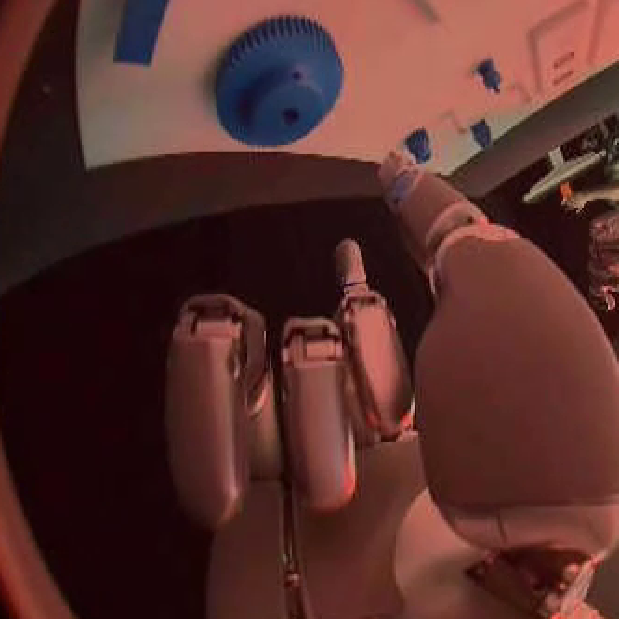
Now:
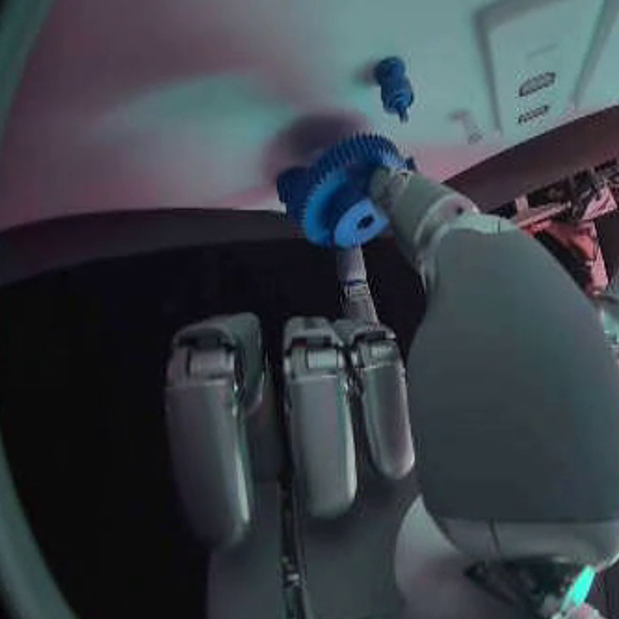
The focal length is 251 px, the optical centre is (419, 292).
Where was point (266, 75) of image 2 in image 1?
[430, 71]
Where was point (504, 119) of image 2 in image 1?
[544, 84]
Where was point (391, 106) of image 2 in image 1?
[490, 86]
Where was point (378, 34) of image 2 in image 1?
[484, 49]
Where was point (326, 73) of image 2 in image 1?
[456, 70]
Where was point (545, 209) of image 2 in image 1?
[580, 161]
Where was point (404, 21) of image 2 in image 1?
[496, 42]
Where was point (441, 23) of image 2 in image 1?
[513, 40]
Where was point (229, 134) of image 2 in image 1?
[397, 104]
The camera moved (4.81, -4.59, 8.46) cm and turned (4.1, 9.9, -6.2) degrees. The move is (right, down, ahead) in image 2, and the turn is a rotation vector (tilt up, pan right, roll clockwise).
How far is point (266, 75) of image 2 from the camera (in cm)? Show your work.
Same point in image 1: (430, 71)
Lens distortion: too large to triangulate
Estimated depth: about 6.7 cm
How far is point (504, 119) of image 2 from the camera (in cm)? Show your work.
Same point in image 1: (544, 84)
Lens distortion: too large to triangulate
Estimated depth: about 15.5 cm
